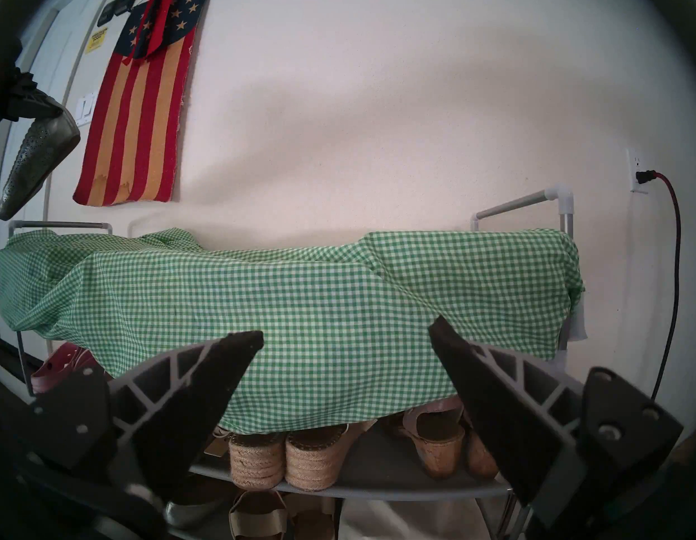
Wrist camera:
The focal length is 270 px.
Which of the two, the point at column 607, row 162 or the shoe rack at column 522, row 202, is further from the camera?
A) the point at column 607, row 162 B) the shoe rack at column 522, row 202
A
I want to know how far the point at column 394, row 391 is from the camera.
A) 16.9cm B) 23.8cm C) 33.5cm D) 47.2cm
B
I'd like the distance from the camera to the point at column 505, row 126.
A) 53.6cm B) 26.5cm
A
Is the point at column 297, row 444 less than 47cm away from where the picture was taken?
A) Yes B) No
A
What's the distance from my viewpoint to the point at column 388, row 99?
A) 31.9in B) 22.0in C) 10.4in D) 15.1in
B
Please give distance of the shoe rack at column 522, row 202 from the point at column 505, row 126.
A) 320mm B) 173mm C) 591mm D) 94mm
A
